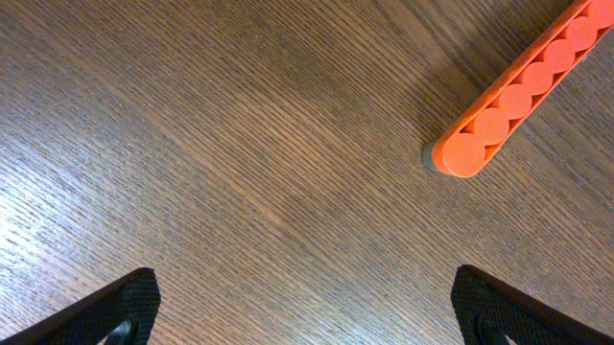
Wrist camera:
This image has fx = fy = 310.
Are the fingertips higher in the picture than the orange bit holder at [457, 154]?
No.
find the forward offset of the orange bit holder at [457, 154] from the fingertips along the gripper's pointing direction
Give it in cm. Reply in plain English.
Ignoring sideways offset, the orange bit holder is ahead of the fingertips along the approach axis by 4.6 centimeters.
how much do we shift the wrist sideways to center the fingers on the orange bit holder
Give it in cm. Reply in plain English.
The horizontal offset in the image from the tool tip to the orange bit holder is 6.1 centimeters right.
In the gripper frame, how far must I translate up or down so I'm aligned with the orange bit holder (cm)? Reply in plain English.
In the gripper frame, the vertical correction needed to align with the orange bit holder is 2.4 centimeters up.
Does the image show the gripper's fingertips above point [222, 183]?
No.
